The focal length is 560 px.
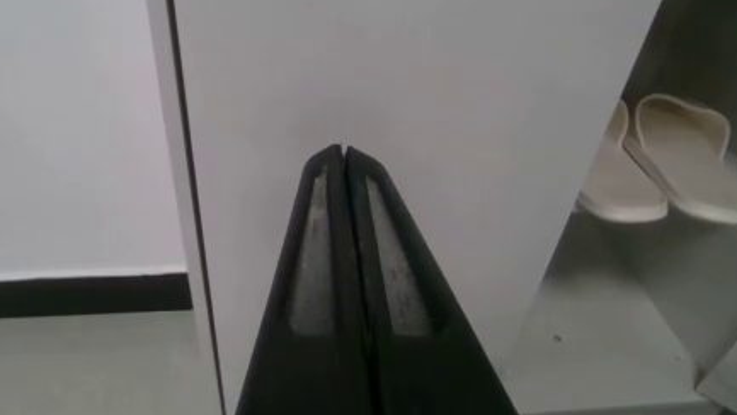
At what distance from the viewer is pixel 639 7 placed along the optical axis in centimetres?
29.1

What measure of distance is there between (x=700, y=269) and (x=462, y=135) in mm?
424

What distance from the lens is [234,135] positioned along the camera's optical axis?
0.284m

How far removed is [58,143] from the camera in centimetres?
57.6

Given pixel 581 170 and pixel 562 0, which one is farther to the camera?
pixel 581 170

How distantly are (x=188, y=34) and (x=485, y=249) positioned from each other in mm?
241

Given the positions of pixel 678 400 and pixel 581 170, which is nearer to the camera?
pixel 581 170

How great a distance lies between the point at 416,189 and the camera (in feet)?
1.113

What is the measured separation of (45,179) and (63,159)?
0.040 meters

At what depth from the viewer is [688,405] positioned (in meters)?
0.611

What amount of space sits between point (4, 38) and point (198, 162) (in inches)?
14.21

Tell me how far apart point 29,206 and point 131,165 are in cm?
14.2

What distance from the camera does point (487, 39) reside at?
0.933ft

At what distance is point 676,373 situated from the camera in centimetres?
63.1

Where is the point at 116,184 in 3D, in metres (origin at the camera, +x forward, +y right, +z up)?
(0.624, -0.297, 0.027)

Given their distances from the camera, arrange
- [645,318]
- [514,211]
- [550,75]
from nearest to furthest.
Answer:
[550,75], [514,211], [645,318]

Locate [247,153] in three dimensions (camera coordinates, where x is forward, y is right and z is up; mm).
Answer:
(294, -66, 29)

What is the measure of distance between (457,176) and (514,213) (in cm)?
5.7

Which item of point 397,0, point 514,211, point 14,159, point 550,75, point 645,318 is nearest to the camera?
point 397,0

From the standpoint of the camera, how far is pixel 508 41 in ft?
0.943

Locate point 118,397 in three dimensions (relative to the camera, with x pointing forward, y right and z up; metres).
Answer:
(0.667, -0.312, -0.237)

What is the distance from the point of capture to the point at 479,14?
0.274 metres
